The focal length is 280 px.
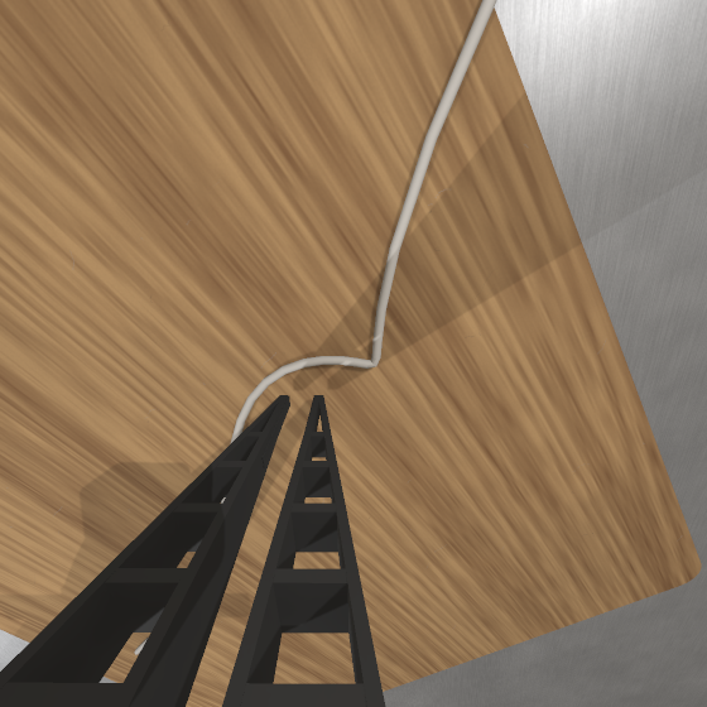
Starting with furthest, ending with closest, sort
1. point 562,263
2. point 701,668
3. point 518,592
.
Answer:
point 701,668
point 518,592
point 562,263

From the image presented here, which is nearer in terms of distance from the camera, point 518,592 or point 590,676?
point 518,592

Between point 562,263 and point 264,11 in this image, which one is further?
point 562,263

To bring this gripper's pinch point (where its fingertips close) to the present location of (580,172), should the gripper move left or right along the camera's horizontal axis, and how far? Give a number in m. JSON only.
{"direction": "right", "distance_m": 0.102}

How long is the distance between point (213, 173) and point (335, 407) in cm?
10.2

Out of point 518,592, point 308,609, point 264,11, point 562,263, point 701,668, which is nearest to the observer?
point 308,609

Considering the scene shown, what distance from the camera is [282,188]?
3.83 inches

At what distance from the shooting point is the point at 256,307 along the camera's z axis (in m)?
0.113

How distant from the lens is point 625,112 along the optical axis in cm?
9.1

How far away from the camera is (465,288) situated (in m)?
0.111

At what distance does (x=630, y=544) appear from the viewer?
6.72 inches

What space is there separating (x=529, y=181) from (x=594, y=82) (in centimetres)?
3.1

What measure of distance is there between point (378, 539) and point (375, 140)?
0.643 ft

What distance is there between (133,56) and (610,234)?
0.561 feet

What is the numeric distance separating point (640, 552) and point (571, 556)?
0.043 meters

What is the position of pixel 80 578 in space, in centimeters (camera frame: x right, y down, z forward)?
(-17.1, 14.1, 17.4)

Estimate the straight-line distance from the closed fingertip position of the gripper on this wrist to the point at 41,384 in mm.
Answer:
117

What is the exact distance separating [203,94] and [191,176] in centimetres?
2.4

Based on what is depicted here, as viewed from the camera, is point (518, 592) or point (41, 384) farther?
point (518, 592)

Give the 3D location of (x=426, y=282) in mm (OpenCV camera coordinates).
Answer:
(29, -28, 110)

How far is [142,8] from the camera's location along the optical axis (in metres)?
0.080

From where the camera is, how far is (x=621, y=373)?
0.126 m

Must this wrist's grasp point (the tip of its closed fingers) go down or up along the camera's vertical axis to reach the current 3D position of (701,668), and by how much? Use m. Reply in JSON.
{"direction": "down", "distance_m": 0.240}

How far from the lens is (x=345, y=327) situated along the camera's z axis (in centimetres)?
11.6

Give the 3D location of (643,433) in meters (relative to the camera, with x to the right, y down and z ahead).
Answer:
(0.145, 0.040, 0.139)

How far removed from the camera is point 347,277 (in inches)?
4.29

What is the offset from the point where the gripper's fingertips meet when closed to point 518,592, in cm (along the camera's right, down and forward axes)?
(13.4, 14.0, 6.4)
